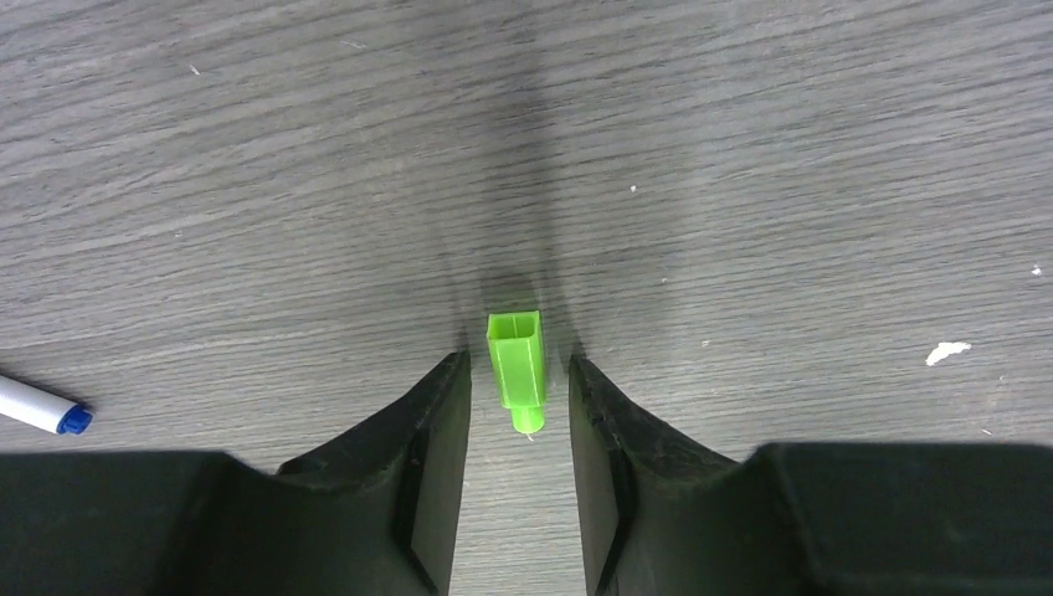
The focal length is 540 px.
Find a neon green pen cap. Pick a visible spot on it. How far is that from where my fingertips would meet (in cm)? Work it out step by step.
Where the fingertips would meet: at (517, 365), depth: about 14.9 cm
Neon green pen cap: at (518, 368), depth: about 13.6 cm
Ahead = object depth - fingertip depth = 13.6 - 14.9 = -1.3 cm
Right of the fingertips: about 0.0 cm
Down from the fingertips: about -0.1 cm
Distance = sqrt(ahead^2 + right^2 + down^2) = sqrt((-1.3)^2 + 0.0^2 + (-0.1)^2) = 1.3 cm
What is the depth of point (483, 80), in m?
0.110
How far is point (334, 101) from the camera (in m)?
0.113
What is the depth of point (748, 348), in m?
0.144
